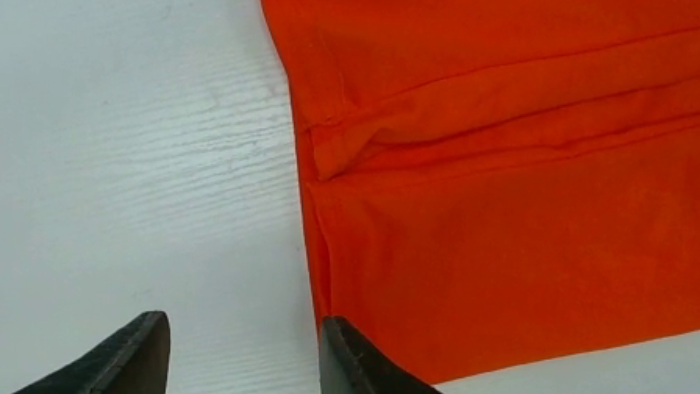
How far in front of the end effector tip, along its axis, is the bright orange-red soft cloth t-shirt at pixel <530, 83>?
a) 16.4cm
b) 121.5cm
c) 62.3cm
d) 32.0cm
a
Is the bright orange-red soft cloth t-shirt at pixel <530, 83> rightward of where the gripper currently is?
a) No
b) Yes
b
